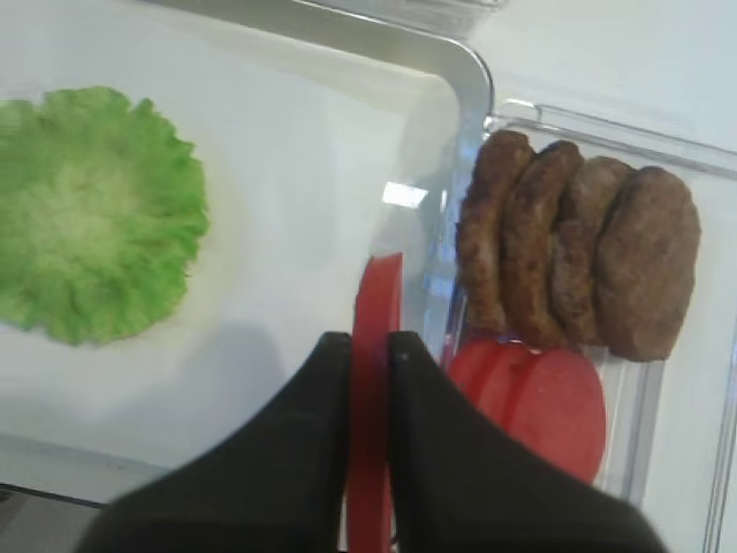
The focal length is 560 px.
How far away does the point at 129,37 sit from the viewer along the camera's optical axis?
0.290 metres

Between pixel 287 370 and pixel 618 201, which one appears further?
pixel 287 370

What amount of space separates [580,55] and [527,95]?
1.49 inches

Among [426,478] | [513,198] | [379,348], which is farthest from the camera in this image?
[513,198]

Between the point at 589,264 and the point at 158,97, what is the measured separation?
0.224m

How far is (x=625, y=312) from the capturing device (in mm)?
246

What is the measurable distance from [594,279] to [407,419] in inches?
7.41

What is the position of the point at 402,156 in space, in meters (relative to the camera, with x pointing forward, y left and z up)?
(0.299, -0.016, 0.055)

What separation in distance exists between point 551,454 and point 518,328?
0.064 m

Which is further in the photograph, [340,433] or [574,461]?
[574,461]

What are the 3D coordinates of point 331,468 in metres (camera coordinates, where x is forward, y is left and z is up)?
(0.080, 0.006, -0.030)

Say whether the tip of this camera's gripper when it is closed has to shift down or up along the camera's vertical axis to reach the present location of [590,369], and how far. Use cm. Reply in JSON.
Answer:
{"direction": "down", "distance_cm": 3.0}

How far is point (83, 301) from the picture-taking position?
0.854ft

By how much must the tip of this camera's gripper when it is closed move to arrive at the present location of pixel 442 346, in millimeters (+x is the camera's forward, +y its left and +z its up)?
(142, -34, -16)

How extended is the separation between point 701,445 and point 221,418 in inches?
10.07

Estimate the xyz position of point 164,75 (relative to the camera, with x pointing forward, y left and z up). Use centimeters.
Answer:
(29.0, 10.6, 9.4)

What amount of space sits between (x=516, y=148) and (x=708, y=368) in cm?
17.8

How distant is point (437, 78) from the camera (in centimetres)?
30.4

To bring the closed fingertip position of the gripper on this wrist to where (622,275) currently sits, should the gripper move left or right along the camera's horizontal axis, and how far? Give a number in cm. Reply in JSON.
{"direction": "right", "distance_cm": 10.8}

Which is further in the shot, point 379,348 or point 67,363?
point 67,363

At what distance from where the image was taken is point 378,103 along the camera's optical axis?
300 mm

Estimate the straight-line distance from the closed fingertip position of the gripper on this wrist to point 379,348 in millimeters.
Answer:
7

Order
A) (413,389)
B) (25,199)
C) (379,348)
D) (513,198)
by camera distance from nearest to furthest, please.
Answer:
1. (413,389)
2. (379,348)
3. (513,198)
4. (25,199)

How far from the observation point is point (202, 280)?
285mm

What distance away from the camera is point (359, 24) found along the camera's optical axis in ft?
0.932

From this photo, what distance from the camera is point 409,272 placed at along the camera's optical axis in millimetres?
295

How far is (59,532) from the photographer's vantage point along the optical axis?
0.266m
